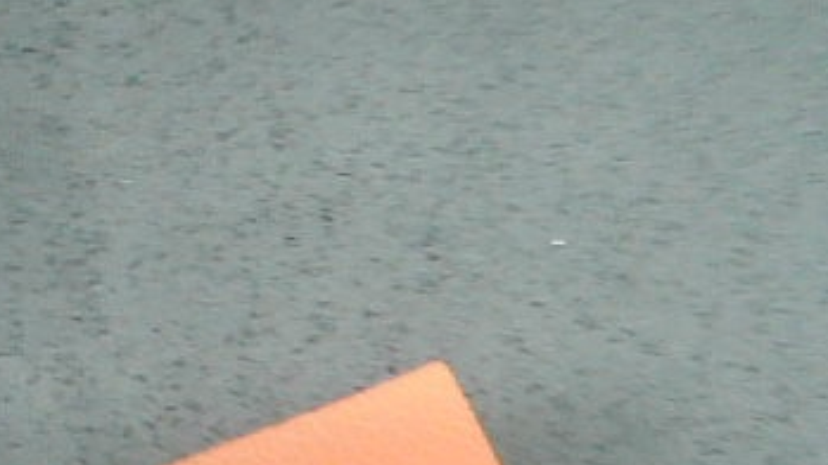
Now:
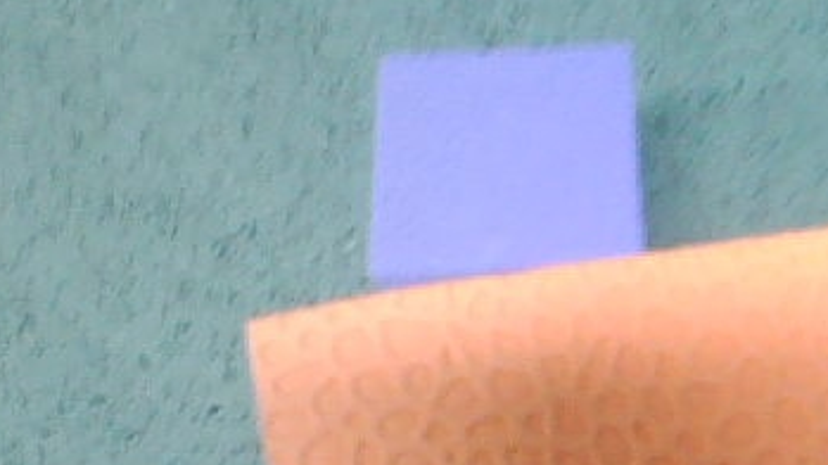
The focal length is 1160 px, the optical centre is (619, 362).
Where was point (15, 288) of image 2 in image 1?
out of view
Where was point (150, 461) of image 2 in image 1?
out of view
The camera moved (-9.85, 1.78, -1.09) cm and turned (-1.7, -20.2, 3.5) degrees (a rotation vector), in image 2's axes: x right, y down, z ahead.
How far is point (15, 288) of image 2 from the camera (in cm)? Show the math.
In image 1: out of view, so can't triangulate
Depth ≈ 32.2 cm
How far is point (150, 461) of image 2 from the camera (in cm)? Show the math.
In image 1: out of view, so can't triangulate
Depth ≈ 29.9 cm
